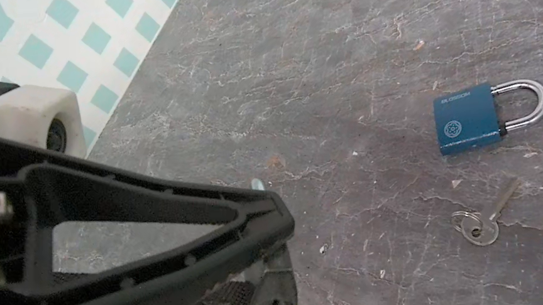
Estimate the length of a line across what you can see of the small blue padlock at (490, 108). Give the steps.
Actual size ≈ 3.5 cm
Edges: (484, 83), (498, 140)
Apparent size = √((498 − 484)² + (140 − 83)²) = 59 px
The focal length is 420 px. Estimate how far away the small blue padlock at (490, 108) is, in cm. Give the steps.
Depth = focal length × actual size ÷ apparent size = 420 × 3.5 ÷ 59 = 24.9 cm
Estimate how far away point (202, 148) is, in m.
0.407
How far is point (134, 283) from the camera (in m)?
0.088
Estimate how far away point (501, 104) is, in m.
0.260
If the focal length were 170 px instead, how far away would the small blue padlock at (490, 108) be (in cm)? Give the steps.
Depth = focal length × actual size ÷ apparent size = 170 × 3.5 ÷ 59 = 10.1 cm
